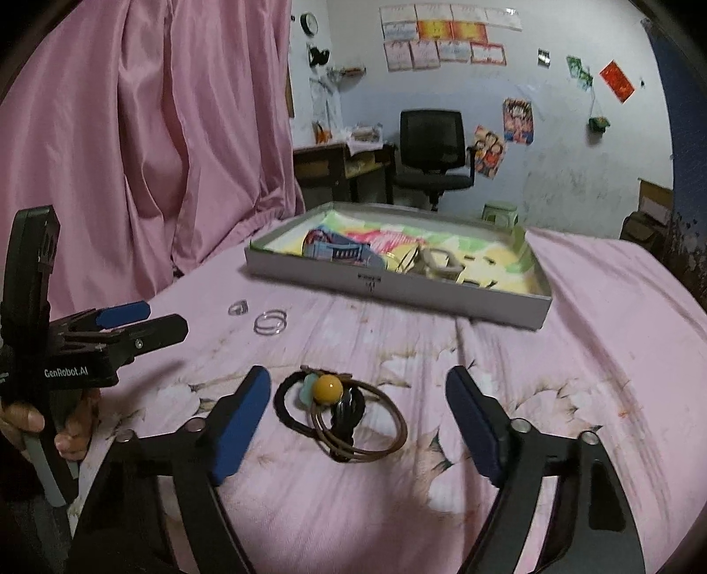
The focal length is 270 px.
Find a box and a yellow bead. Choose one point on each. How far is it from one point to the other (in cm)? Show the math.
Box: pixel (472, 301), depth ≈ 22.5 cm
Yellow bead: pixel (327, 389), depth ≈ 14.8 cm
Difference across the image ≈ 12.9 cm
Depth difference = 22.5 - 14.8 = 7.7 cm
Straight-line distance = √(difference across the image² + depth difference²) = √(12.9² + 7.7²) = 15.0 cm
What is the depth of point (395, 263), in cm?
32.6
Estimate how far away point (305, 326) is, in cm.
22.2
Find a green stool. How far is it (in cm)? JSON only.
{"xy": [502, 214], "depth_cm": 159.7}
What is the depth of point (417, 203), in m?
2.00
